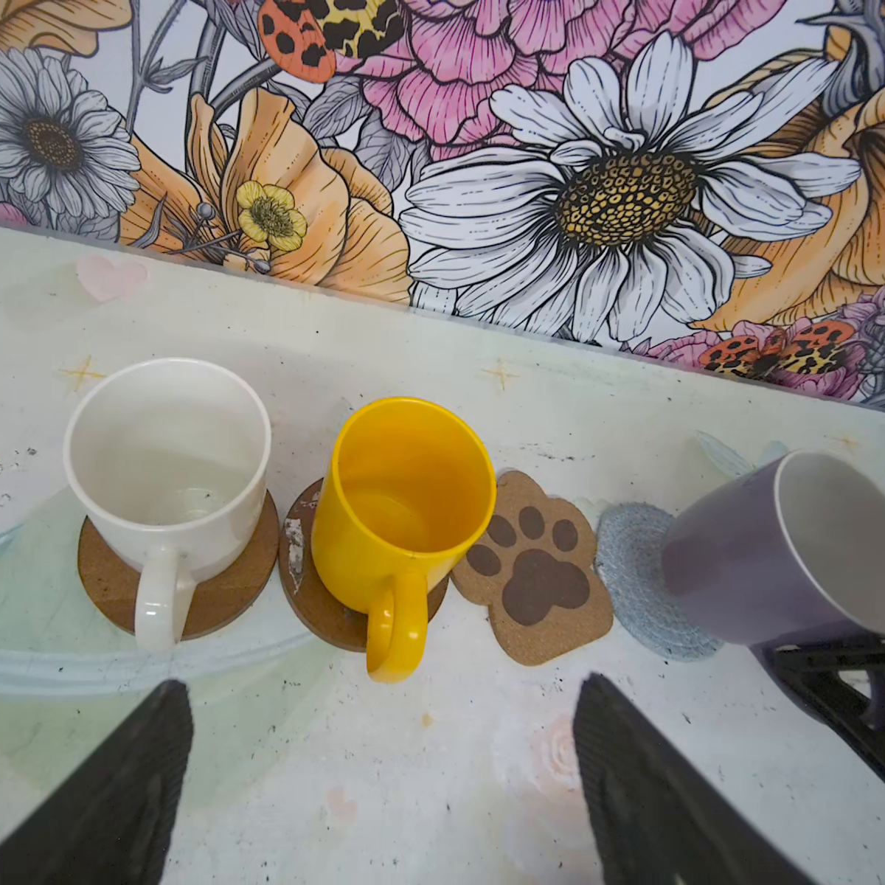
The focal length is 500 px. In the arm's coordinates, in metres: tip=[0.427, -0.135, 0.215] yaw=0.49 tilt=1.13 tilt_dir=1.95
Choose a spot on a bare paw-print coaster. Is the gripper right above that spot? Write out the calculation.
Bare paw-print coaster: pixel (532, 570)
Going straight down, the gripper lands at: (289, 789)
Offset right in the image: about 0.151 m
Offset up in the image: about 0.115 m
Image right, in the arm's axes = (cos(yaw), sin(yaw)) = (cos(0.49), sin(0.49)) = (0.882, 0.471)
Image up, in the arm's axes = (-sin(yaw), cos(yaw)) = (-0.471, 0.882)
Move = offset right * image right + offset up * image up = 0.151 * (0.882, 0.471) + 0.115 * (-0.471, 0.882) = (0.079, 0.173) m
Goal = tip + move = (0.427, -0.135) + (0.079, 0.173) = (0.506, 0.038) m
Length of the move = sqrt(0.079^2 + 0.173^2) = 0.190 m
Lined up (within 0.02 m)? 0.190 >= 0.02, so no
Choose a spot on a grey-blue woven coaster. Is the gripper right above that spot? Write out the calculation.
Grey-blue woven coaster: pixel (635, 566)
Going straight down, the gripper lands at: (289, 789)
Offset right in the image: about 0.235 m
Offset up in the image: about 0.124 m
Image right, in the arm's axes = (cos(yaw), sin(yaw)) = (cos(0.49), sin(0.49)) = (0.882, 0.471)
Image up, in the arm's axes = (-sin(yaw), cos(yaw)) = (-0.471, 0.882)
Move = offset right * image right + offset up * image up = 0.235 * (0.882, 0.471) + 0.124 * (-0.471, 0.882) = (0.149, 0.220) m
Goal = tip + move = (0.427, -0.135) + (0.149, 0.220) = (0.576, 0.085) m
Length of the move = sqrt(0.149^2 + 0.220^2) = 0.266 m
Lined up (within 0.02 m)? 0.266 >= 0.02, so no
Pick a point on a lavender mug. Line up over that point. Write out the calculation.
Lavender mug: pixel (770, 566)
Going straight down, the gripper lands at: (289, 789)
Offset right in the image: about 0.222 m
Offset up in the image: about 0.080 m
Image right, in the arm's axes = (cos(yaw), sin(yaw)) = (cos(0.49), sin(0.49)) = (0.882, 0.471)
Image up, in the arm's axes = (-sin(yaw), cos(yaw)) = (-0.471, 0.882)
Move = offset right * image right + offset up * image up = 0.222 * (0.882, 0.471) + 0.080 * (-0.471, 0.882) = (0.158, 0.175) m
Goal = tip + move = (0.427, -0.135) + (0.158, 0.175) = (0.585, 0.040) m
Length of the move = sqrt(0.158^2 + 0.175^2) = 0.236 m
Lined up before the move (within 0.02 m)? 0.236 >= 0.02, so no
